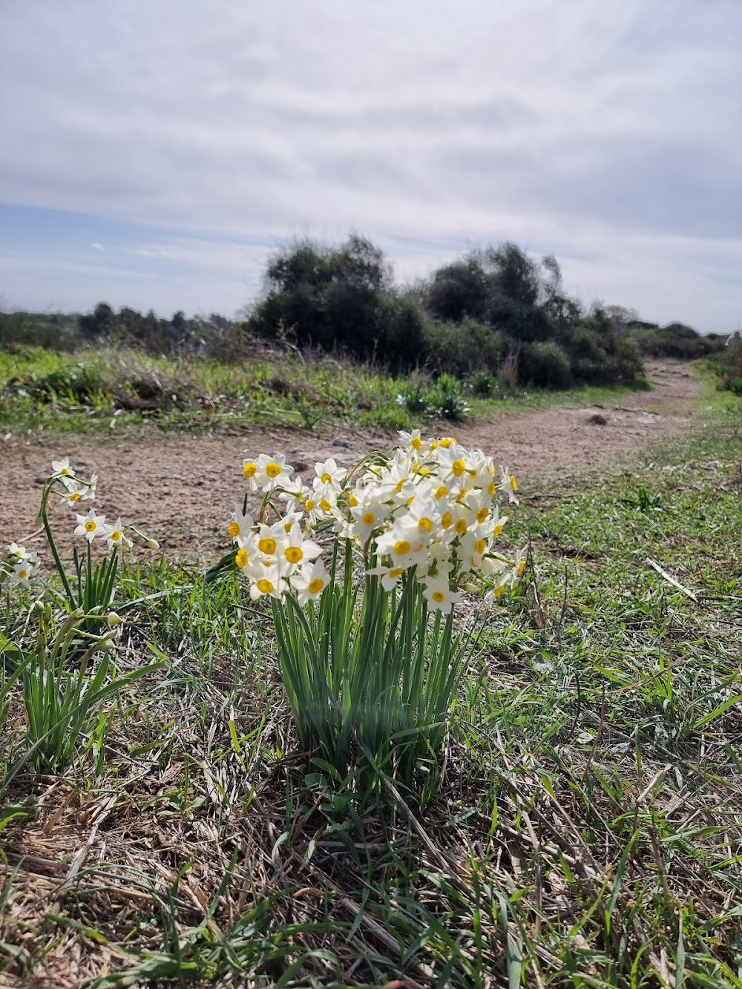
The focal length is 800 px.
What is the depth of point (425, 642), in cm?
74.9
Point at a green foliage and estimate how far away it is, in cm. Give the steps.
Location: (67, 689)
Endpoints: (47, 771), (81, 610)
Size in pixels = sqrt((81 - 47)**2 + (771 - 610)**2) = 165 px
True size ~ 14.7 cm
Depth = focal length * true size / size in pixels = 800 * 14.7 / 165 = 71.3 cm
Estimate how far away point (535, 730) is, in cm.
83.4
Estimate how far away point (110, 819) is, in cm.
71.1
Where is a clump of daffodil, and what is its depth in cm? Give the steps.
Location: (374, 587)
Endpoints: (341, 771), (401, 432)
Size in pixels = sqrt((401 - 341)**2 + (771 - 432)**2) = 344 px
True size ~ 30.0 cm
Depth = focal length * true size / size in pixels = 800 * 30.0 / 344 = 69.8 cm
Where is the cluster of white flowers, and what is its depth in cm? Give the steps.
Location: (383, 521)
Endpoints: (228, 530), (516, 501)
Size in pixels = sqrt((516 - 228)**2 + (530 - 501)**2) = 289 px
True size ~ 23.1 cm
Depth = focal length * true size / size in pixels = 800 * 23.1 / 289 = 63.9 cm
